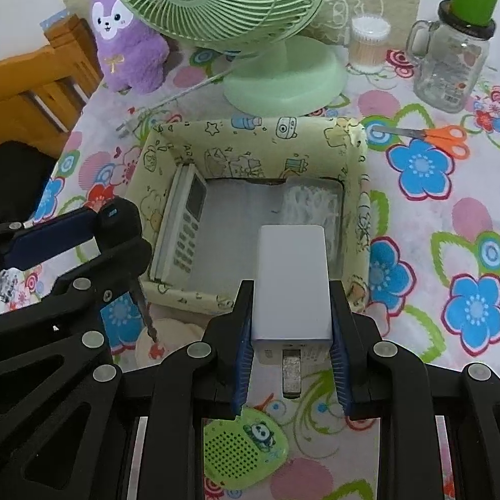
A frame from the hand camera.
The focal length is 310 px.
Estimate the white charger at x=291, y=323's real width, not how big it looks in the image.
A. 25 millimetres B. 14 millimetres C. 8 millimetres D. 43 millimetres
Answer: A
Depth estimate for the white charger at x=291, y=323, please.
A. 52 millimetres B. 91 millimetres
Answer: B
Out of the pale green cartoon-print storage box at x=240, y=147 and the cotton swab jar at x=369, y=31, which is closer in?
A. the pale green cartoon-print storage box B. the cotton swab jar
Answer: A
